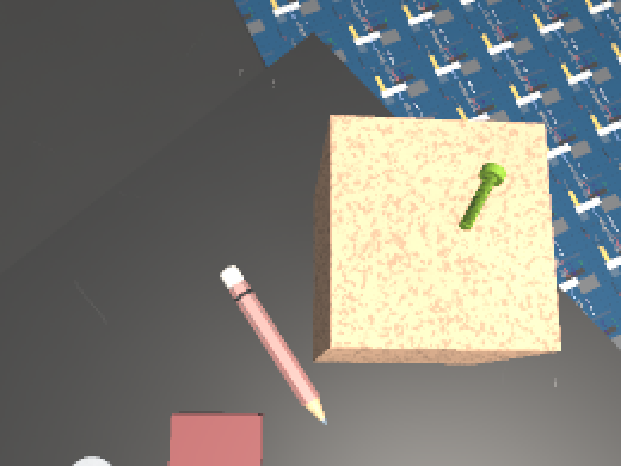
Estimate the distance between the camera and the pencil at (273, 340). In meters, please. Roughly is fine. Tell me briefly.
The pencil at (273, 340) is at a depth of 0.25 meters.
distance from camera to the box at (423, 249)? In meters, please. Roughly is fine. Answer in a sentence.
The distance from the camera to the box at (423, 249) is 0.19 meters.
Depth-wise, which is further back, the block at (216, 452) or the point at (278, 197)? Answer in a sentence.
For the block at (216, 452) versus the point at (278, 197), the deeper object is the point at (278, 197).
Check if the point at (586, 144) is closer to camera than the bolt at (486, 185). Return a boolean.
False
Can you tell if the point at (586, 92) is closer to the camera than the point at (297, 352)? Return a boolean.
False
